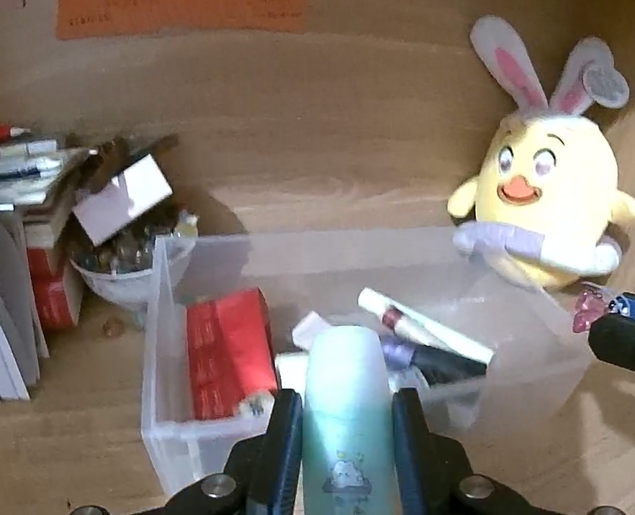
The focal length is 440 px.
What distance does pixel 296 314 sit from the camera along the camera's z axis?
35.0cm

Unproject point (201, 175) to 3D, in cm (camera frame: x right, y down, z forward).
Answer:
(-10.6, -7.5, 38.8)

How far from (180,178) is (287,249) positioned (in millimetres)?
139

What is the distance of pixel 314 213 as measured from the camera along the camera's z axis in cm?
44.5

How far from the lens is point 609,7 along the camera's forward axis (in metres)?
0.351

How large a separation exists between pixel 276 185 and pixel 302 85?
0.097 m

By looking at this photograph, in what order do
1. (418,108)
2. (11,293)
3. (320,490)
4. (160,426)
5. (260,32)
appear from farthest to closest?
1. (418,108)
2. (260,32)
3. (11,293)
4. (160,426)
5. (320,490)

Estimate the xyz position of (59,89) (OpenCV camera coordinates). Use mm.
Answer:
(-215, -143, 304)

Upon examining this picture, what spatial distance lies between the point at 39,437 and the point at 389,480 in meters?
0.241

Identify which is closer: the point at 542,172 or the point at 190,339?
the point at 190,339

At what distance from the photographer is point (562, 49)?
16.42 inches

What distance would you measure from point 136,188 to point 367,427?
10.27 inches

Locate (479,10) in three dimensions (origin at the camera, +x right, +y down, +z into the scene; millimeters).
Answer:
(157, -254, 376)

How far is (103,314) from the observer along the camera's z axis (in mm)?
333

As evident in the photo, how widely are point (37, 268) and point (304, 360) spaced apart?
0.650ft

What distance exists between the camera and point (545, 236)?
34.2cm

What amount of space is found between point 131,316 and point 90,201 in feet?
0.321

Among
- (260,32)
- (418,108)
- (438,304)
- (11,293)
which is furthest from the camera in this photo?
(418,108)

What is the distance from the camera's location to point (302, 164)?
416mm

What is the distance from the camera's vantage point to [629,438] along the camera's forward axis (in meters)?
0.253

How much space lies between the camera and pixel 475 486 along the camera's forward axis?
7.3cm

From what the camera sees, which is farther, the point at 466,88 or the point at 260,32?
the point at 466,88

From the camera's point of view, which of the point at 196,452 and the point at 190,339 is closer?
the point at 196,452
